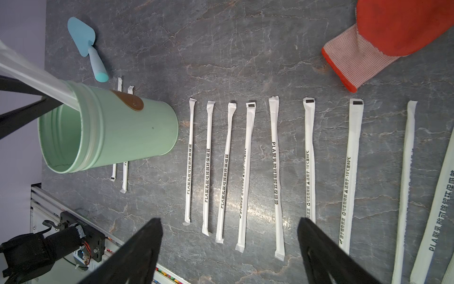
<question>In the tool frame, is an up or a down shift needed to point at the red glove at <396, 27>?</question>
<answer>Up.</answer>
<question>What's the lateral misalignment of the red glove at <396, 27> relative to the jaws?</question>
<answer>Right 19.1cm.</answer>
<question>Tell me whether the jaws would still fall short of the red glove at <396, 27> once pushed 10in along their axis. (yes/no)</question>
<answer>No.</answer>
